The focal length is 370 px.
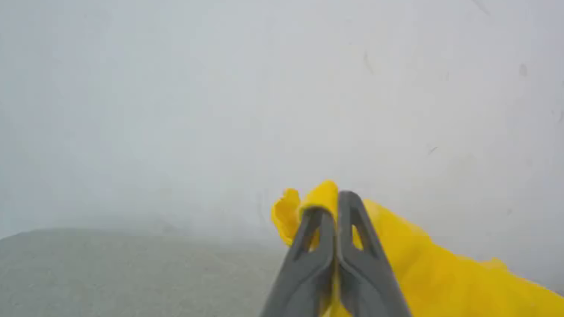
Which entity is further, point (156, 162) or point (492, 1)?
point (156, 162)

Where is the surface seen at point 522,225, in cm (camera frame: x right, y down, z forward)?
(37.7, 10.8, 53.0)

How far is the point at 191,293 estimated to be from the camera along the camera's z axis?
39.8 cm

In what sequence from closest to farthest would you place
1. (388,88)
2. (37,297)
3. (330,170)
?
(37,297)
(388,88)
(330,170)

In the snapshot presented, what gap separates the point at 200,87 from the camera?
1.651ft

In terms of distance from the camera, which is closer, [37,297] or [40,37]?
[37,297]

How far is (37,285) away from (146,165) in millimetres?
206

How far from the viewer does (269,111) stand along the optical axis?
0.50 m

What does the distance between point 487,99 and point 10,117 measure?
0.65m

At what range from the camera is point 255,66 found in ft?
1.57

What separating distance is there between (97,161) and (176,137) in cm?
12.7

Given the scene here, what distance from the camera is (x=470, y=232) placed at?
0.55 metres

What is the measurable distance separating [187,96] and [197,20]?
10.1cm

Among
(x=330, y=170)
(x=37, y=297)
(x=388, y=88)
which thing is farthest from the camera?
(x=330, y=170)

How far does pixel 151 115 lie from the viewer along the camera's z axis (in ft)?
1.75

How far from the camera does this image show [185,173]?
569 millimetres

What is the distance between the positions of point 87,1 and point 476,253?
2.137 ft

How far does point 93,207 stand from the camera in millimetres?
621

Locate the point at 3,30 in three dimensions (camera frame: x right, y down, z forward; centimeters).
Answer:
(-34.2, -15.9, 50.3)

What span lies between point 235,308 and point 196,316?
3.6cm

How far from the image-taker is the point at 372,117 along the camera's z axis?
0.48 meters

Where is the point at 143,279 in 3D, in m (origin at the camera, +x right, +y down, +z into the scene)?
(-0.141, 0.126, 0.414)

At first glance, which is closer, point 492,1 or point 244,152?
point 492,1
